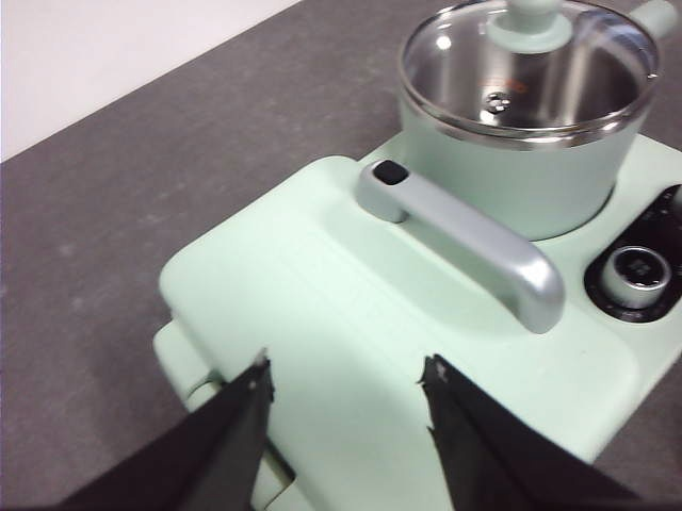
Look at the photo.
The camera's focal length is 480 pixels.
Which is closer to where the photo was taken from, pixel (294, 45) or the flat cover located at (352, 320)? -> the flat cover located at (352, 320)
Which is closer to where the photo was taken from, pixel (310, 471) or pixel (590, 149)? -> pixel (310, 471)
Which is closer to where the photo was taken from, pixel (224, 295) or pixel (335, 144)? -> pixel (224, 295)
